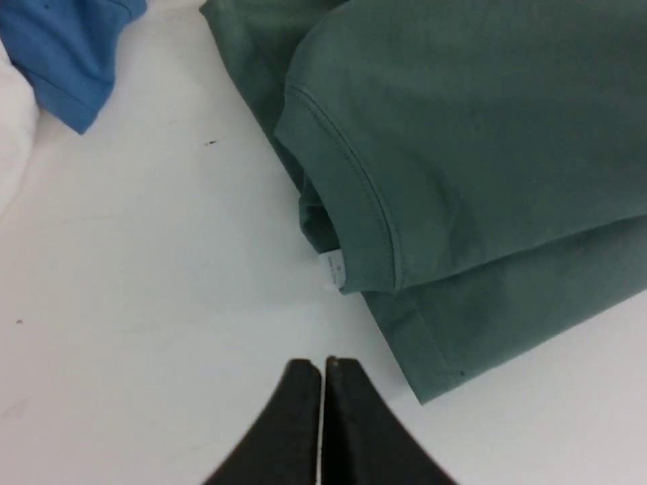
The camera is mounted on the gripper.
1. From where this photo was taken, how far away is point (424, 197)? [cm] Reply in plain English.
About 29 centimeters.
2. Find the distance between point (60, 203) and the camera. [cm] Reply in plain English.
The camera is 33 centimeters from point (60, 203).
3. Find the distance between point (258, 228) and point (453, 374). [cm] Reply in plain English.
They're about 13 centimeters apart.
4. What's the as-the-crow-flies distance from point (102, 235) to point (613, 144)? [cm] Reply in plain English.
roughly 26 centimeters
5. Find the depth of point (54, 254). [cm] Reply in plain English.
I'd say 33 centimeters.
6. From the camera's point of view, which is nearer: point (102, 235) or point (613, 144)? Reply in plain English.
Point (613, 144), it seems.
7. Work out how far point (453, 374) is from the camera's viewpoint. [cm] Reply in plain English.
It's about 30 centimeters away.
